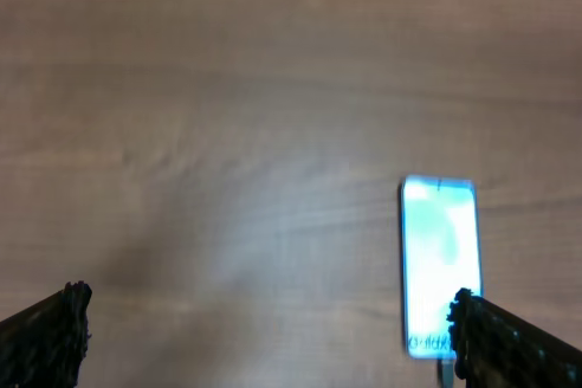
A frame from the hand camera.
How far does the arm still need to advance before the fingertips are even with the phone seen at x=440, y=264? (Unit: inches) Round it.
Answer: About 8 inches.
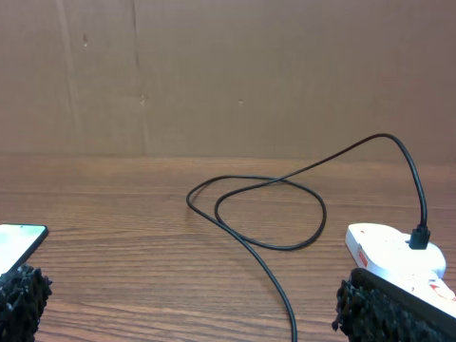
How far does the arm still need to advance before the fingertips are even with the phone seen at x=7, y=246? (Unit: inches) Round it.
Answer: About 9 inches.
